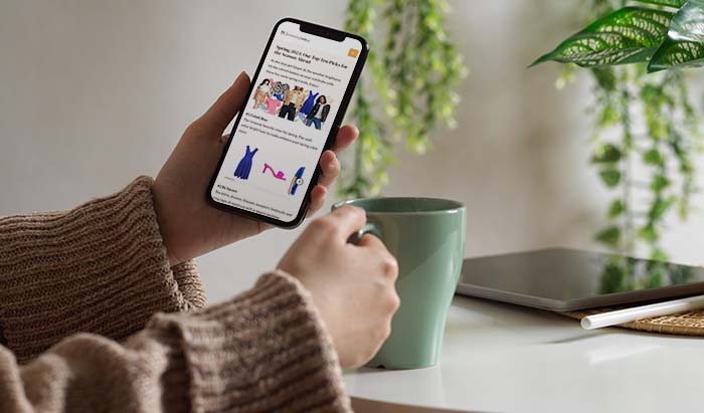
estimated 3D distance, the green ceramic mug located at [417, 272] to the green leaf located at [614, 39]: 240 mm.
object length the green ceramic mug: 104 mm.
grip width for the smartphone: 68 mm.
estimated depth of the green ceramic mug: 780 mm.
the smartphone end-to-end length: 148 mm.
